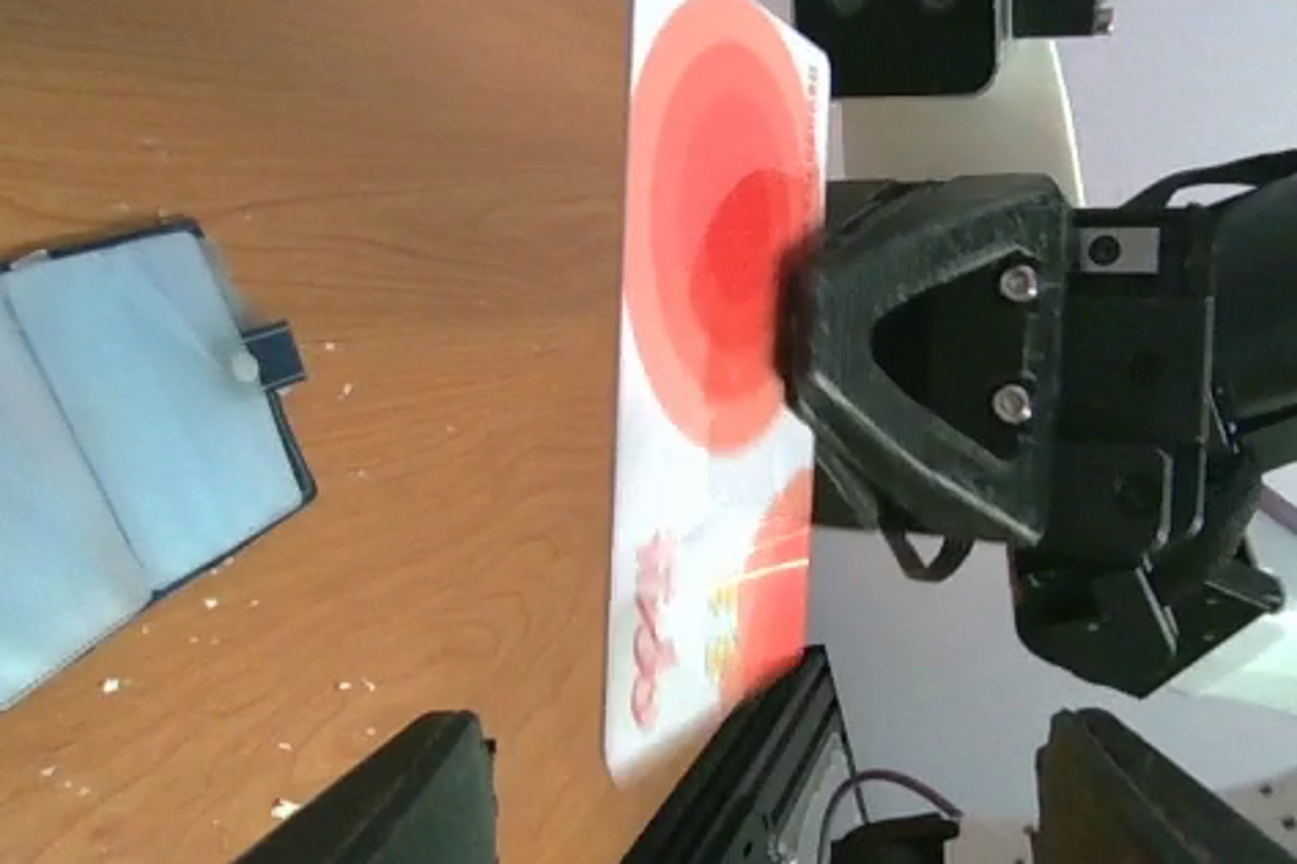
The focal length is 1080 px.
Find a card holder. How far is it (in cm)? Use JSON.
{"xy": [86, 442], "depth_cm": 28.9}
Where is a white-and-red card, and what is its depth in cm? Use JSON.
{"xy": [728, 122], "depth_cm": 12.6}
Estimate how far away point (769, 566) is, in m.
0.14
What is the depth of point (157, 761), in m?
0.30
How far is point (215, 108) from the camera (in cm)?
38.0
